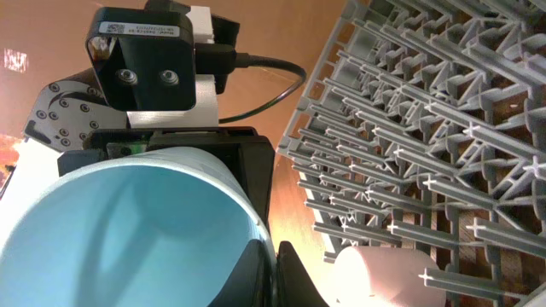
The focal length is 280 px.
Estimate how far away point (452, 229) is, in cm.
27.9
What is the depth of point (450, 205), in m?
0.285
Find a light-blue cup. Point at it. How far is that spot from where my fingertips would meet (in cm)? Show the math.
Where the fingertips would meet: pixel (269, 254), depth ≈ 9.5 cm
Light-blue cup: pixel (130, 239), depth ≈ 11.9 cm
Forward = object depth − fingertip depth = 11.9 − 9.5 = 2.4 cm
Right of the fingertips ≈ -6.0 cm
Down from the fingertips ≈ 0.3 cm
Total distance = √(forward² + right² + down²) = √(2.4² + (-6.0)² + 0.3²) = 6.5 cm
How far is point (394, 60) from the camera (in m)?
0.443
